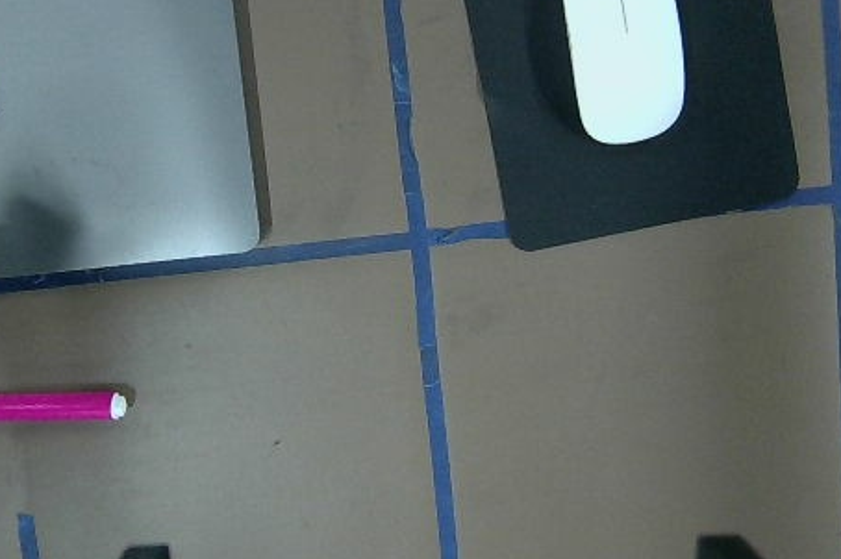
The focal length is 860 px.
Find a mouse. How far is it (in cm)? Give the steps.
Location: (623, 19)
Edge pixels: (567, 44), (681, 26)
Size in the image = √((681 - 567)² + (44 - 26)²) = 115 px
Actual size ≈ 6.0 cm
Distance from the camera = focal length · actual size / size in the image = 860 · 6.0 / 115 = 44.9 cm
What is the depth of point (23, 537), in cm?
51.3
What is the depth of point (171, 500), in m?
0.509
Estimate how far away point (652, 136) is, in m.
0.468
